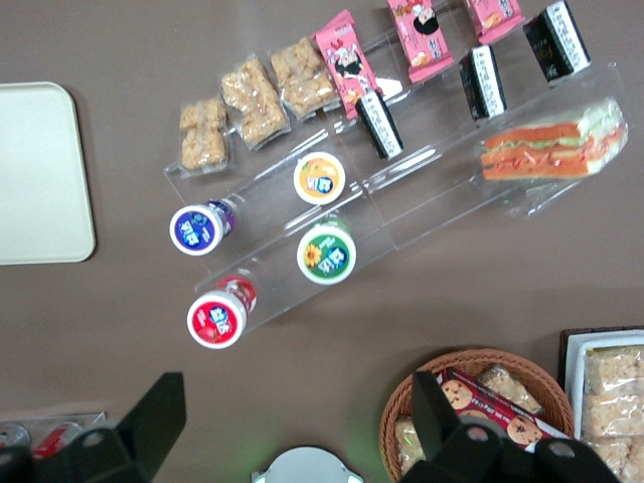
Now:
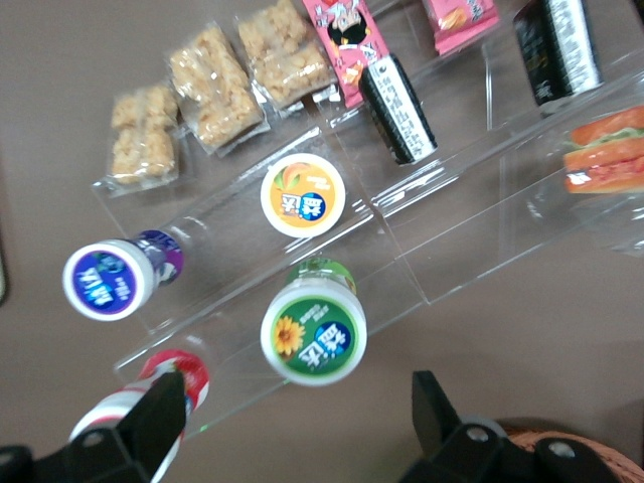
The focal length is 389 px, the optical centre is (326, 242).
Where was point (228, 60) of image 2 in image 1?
[265, 83]
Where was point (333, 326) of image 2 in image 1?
[337, 249]
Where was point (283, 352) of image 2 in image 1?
[309, 264]
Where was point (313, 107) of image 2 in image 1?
[323, 115]
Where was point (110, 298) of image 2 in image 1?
[197, 240]
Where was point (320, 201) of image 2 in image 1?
[329, 182]
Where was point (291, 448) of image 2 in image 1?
[302, 366]
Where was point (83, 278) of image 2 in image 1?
[181, 227]
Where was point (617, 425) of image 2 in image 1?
[540, 350]
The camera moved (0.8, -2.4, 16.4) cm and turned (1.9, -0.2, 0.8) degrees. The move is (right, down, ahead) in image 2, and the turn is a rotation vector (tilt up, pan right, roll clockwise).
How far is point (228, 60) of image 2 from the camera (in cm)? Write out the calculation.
Match in image 1: (265, 83)
Lens distortion: small
Without the rotation = (265, 83) rotated by (-1.9, 0.2, -0.8) degrees = (265, 99)
Parallax in y = 99 - 60 = 39 px
Pixels from centre = 99 - 242 = -143 px
Depth = (focal length × move down - pixels from centre × move ahead) / parallax = (389 × (-2.4) - (-143) × 16.4) / 39 = (-933.6 - (-2345.2)) / 39 = 1411.6 / 39 = 36.2 cm
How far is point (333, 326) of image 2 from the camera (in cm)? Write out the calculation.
Match in image 1: (337, 249)
Lens distortion: small
Without the rotation = (337, 249) rotated by (-1.9, 0.2, -0.8) degrees = (339, 262)
Parallax in y = 262 - 326 = -64 px
Pixels from centre = 262 - 242 = 20 px
Depth = (focal length × move down - pixels from centre × move ahead) / parallax = (389 × (-2.4) - 20 × 16.4) / (-64) = (-933.6 - 328) / (-64) = -1261.6 / (-64) = 19.7 cm
